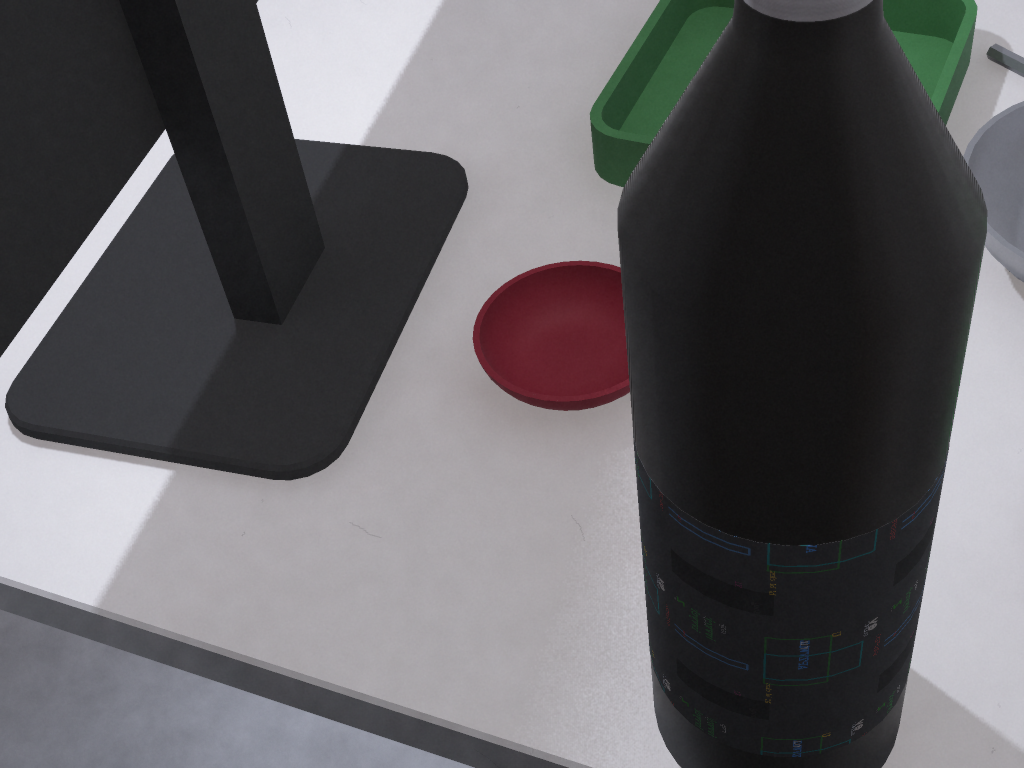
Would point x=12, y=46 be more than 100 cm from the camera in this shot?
No
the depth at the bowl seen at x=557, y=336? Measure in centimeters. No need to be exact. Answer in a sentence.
That's 64 cm.
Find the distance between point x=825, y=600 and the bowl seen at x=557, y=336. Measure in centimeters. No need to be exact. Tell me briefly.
28 cm
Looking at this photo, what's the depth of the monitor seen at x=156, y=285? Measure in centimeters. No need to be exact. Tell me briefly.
Somewhere near 69 cm.
